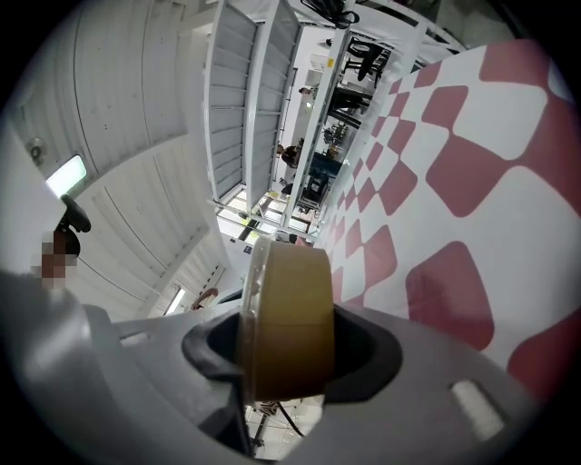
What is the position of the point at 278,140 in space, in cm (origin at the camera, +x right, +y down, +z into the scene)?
(-15.3, -111.6, 149.9)

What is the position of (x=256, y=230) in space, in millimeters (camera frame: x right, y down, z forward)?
(-1577, -42, 6187)

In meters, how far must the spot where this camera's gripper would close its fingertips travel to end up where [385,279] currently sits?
0.134

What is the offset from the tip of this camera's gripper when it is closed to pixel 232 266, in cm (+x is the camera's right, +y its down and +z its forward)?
(-207.1, 122.0, 451.6)

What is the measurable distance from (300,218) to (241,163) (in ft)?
18.052

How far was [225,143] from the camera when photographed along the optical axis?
1.286 metres

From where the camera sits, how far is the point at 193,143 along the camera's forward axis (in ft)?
5.452

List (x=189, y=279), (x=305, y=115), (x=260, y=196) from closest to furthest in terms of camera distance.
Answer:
1. (x=260, y=196)
2. (x=189, y=279)
3. (x=305, y=115)

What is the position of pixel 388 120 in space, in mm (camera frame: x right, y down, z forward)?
(249, -284, 248)

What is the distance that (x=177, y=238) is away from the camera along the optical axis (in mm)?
2301

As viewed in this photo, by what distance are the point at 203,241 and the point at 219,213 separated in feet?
10.734

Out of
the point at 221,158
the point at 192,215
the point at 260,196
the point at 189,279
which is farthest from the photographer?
the point at 189,279

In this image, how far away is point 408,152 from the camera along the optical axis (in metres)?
0.162

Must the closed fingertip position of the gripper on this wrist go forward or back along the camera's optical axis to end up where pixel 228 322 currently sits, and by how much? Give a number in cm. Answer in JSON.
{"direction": "back", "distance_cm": 4.0}

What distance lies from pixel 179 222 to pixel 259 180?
2028 mm

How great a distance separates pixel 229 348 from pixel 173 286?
3732mm

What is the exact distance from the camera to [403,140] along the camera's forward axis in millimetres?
177

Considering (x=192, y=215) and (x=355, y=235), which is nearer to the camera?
(x=355, y=235)

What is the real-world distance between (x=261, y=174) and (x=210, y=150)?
0.613 metres

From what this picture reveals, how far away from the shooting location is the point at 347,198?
445 millimetres

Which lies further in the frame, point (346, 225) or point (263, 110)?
point (263, 110)

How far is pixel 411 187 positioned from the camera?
0.474 feet

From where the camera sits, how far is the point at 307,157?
3.178 ft

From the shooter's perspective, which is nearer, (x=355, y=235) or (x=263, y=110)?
(x=355, y=235)

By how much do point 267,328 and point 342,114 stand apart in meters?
2.370

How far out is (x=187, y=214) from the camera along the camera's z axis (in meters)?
2.398

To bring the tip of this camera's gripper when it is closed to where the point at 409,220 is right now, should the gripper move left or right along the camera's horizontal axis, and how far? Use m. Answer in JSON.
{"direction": "right", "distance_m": 0.153}
